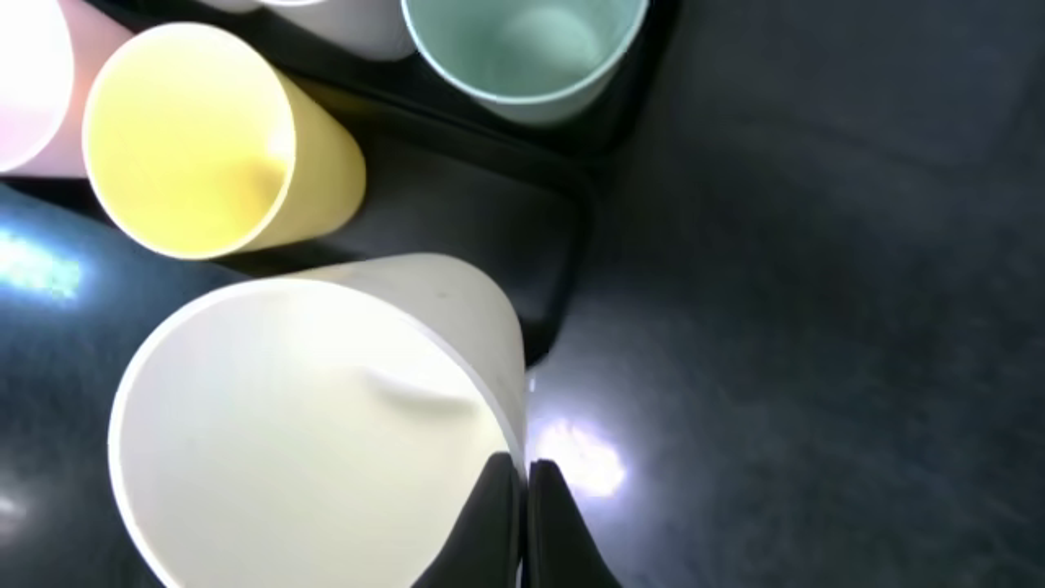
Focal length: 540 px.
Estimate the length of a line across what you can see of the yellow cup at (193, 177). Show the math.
True span: about 7.4 cm
Opposite edges: (138, 241), (283, 77)
Apparent span = sqrt((283 - 138)^2 + (241 - 77)^2) = 219 px
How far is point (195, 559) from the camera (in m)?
0.106
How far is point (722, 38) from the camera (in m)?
0.237
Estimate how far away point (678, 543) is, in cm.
25.9
